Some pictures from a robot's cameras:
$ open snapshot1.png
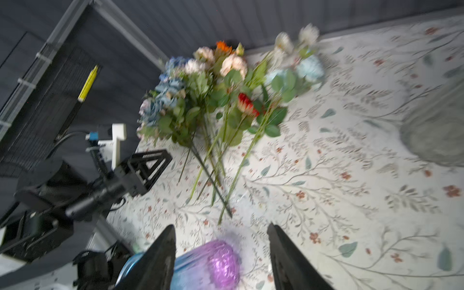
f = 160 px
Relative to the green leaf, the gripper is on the left.
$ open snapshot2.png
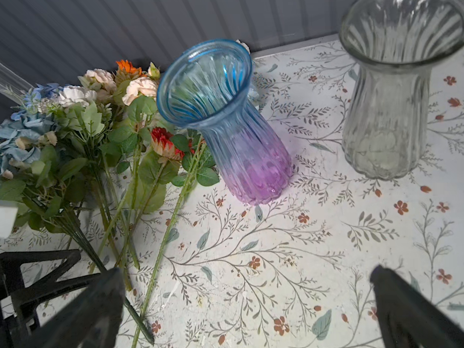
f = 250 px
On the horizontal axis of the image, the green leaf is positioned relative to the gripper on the right.
